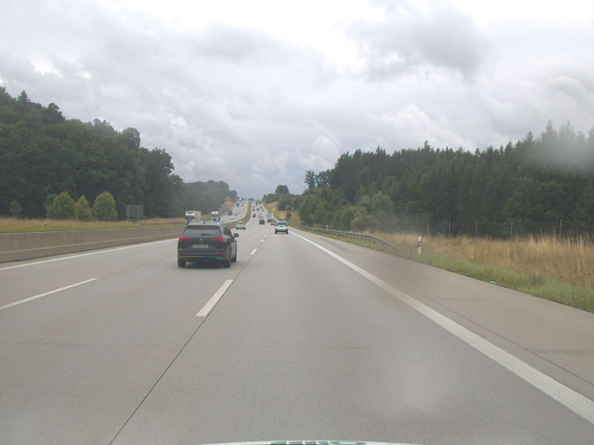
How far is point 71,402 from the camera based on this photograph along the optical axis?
5.01m

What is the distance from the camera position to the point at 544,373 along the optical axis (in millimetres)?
6211

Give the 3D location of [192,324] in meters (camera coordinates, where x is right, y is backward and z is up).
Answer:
(-1.56, -8.90, -1.45)

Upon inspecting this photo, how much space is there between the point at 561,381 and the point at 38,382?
5077 mm

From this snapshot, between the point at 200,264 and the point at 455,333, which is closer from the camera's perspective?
the point at 455,333

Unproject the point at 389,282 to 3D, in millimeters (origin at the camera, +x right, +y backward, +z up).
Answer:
(2412, -15622, -1471)

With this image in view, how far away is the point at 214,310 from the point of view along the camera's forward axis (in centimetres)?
1027

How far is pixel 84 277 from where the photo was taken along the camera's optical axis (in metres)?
15.7

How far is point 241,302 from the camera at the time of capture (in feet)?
37.4

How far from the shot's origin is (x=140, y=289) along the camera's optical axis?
1342cm

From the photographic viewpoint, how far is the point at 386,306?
1109cm

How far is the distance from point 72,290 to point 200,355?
23.0 ft

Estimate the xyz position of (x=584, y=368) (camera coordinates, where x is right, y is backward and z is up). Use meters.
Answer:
(3.07, -6.45, -1.49)

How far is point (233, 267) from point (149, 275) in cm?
351

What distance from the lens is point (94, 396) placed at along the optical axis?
5269 mm

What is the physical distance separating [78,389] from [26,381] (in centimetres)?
64

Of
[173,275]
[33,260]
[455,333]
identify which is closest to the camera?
[455,333]

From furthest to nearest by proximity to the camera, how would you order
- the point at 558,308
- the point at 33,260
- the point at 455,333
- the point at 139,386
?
the point at 33,260, the point at 558,308, the point at 455,333, the point at 139,386

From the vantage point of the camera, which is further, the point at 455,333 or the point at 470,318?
the point at 470,318

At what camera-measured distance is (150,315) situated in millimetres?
9619

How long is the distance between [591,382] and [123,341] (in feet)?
17.4

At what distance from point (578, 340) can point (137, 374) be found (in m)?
5.73

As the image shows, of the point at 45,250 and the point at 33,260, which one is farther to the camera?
the point at 45,250
